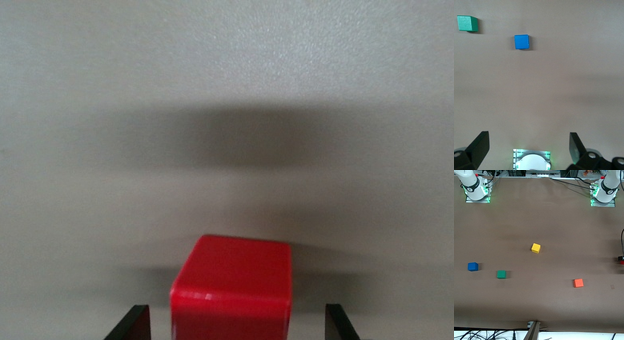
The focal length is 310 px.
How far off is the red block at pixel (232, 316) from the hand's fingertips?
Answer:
49 millimetres
